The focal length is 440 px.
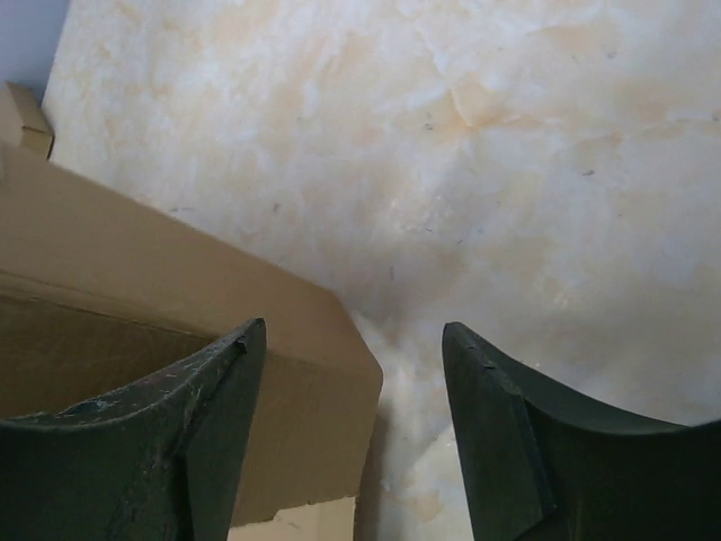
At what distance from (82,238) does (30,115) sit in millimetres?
567

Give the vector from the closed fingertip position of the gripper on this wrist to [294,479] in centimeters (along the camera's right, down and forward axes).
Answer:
(-2.5, 6.9, 4.1)

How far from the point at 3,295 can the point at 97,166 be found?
1.485 ft

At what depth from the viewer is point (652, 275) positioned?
177mm

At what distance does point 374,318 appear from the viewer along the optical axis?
0.841 ft

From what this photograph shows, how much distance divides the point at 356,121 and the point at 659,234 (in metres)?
0.173

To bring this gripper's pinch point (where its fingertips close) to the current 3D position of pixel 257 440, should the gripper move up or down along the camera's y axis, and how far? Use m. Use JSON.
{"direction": "down", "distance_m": 0.042}

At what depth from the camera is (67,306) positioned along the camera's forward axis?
0.107 metres

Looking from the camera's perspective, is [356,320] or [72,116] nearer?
[356,320]

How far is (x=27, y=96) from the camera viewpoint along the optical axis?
0.584 meters

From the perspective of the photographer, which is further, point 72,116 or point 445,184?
point 72,116

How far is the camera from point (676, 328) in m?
0.172

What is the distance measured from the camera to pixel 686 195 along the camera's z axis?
0.171m

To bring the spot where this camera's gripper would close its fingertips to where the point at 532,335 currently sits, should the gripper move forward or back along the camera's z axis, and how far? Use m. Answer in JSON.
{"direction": "forward", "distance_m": 0.055}

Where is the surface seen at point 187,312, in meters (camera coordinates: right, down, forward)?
(-0.055, 0.012, 0.139)

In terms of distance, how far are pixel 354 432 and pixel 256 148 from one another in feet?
0.703

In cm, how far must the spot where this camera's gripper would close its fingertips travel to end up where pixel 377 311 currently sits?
10.7

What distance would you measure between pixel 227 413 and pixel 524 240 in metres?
0.156

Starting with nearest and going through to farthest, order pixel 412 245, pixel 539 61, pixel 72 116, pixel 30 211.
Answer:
1. pixel 30 211
2. pixel 539 61
3. pixel 412 245
4. pixel 72 116

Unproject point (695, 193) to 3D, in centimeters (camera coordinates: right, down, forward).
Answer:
(13.1, -3.1, 17.0)

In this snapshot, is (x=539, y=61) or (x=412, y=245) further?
(x=412, y=245)

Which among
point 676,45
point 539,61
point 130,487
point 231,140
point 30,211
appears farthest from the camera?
point 231,140

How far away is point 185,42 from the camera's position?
0.384 meters

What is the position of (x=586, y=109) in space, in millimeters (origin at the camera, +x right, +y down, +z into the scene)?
(100, -73, 194)

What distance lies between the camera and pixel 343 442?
20.9 centimetres

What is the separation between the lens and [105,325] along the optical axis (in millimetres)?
115
